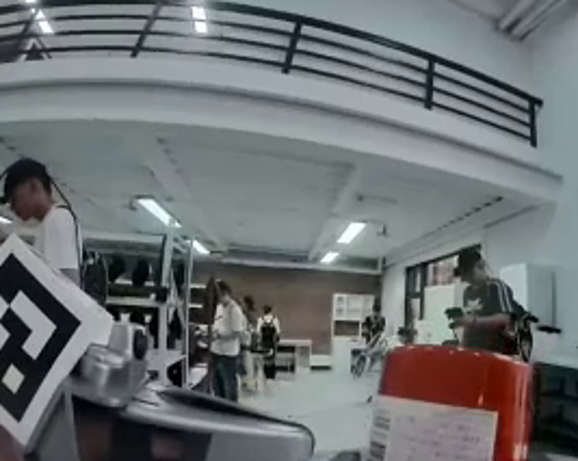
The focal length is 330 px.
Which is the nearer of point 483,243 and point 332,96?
point 332,96

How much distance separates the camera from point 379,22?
3.094 meters

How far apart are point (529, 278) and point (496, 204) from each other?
1.393 metres

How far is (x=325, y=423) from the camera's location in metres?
3.599

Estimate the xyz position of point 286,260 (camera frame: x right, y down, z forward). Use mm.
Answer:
(-54, 587, 6724)

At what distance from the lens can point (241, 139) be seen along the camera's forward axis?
2682mm

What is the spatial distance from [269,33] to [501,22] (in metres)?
2.716

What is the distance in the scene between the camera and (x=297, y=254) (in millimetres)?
6819

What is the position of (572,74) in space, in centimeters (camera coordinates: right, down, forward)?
(270.0, -184.7, 248.4)

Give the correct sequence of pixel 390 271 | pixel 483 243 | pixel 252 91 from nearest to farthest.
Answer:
pixel 252 91 < pixel 483 243 < pixel 390 271

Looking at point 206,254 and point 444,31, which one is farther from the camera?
point 206,254

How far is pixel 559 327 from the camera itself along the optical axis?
2.175 metres

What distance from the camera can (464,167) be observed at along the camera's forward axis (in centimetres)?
251.8

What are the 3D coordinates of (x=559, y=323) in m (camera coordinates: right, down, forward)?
(2.400, 0.805, 2.192)

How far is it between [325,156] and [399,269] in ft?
12.252

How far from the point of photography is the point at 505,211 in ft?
10.825

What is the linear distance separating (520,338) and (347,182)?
239.2 centimetres

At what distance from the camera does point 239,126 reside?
2.549m

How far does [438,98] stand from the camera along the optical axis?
290.0 cm

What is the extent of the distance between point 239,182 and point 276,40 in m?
1.695

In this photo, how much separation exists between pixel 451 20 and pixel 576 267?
10.057ft

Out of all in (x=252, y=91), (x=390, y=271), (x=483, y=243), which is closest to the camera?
(x=252, y=91)

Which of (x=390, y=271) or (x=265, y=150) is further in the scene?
(x=390, y=271)
